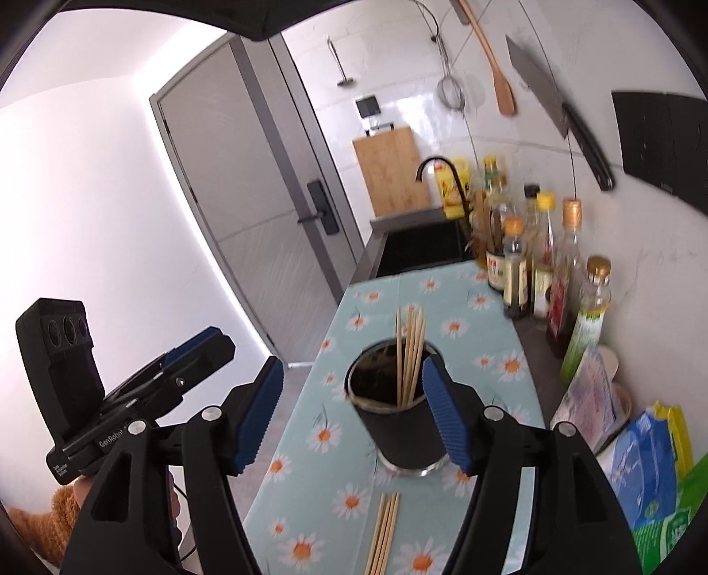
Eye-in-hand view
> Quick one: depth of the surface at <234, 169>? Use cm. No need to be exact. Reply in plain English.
The depth is 121 cm.
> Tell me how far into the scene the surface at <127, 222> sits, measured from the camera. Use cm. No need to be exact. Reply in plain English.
Looks like 100 cm.
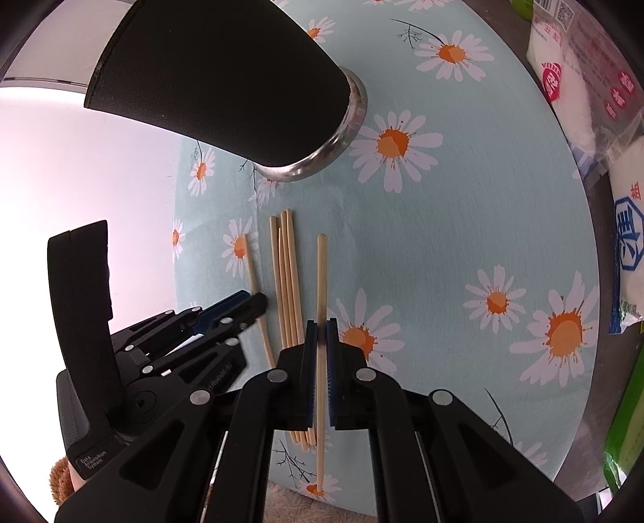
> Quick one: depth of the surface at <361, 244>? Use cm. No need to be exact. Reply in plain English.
The depth is 15 cm.
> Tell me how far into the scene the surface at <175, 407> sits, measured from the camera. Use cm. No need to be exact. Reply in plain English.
Looks like 6 cm.
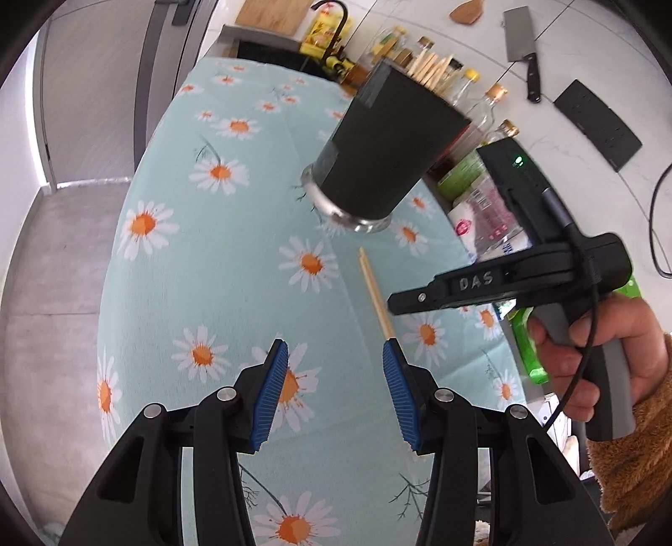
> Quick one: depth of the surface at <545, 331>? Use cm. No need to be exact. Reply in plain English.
The depth is 12 cm.
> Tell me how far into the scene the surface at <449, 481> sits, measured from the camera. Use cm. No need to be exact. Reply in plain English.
Looks like 4 cm.
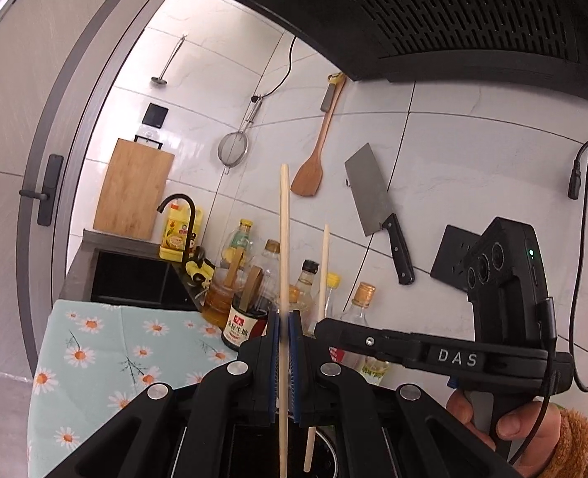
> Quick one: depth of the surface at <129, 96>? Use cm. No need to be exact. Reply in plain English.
The depth is 72 cm.
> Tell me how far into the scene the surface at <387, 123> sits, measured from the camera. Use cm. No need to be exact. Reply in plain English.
Looks like 48 cm.
